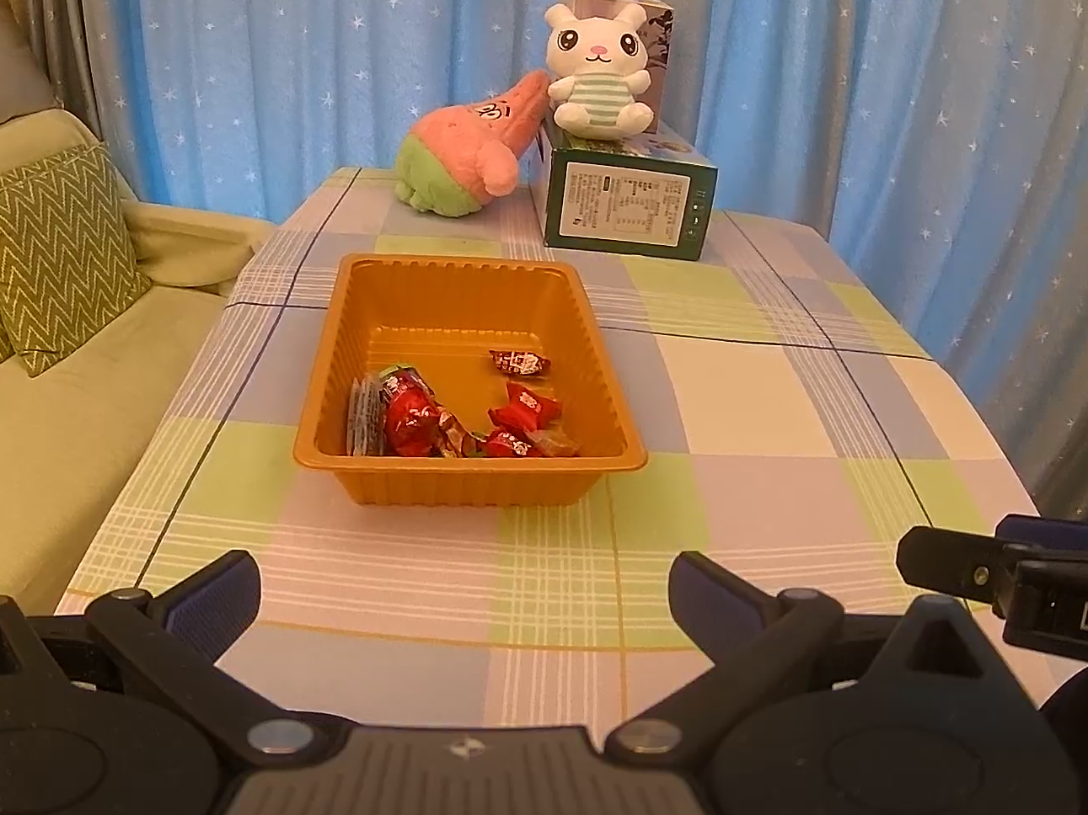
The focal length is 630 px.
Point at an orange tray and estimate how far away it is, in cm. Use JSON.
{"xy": [399, 310], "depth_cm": 57.4}
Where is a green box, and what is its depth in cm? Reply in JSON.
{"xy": [639, 195], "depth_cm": 69.8}
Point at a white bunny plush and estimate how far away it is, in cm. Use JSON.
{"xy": [597, 59], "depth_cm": 64.5}
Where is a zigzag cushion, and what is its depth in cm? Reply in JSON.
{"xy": [44, 226], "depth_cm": 98.0}
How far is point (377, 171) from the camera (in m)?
0.93
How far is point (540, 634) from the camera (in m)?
0.35
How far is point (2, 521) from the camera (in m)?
0.74
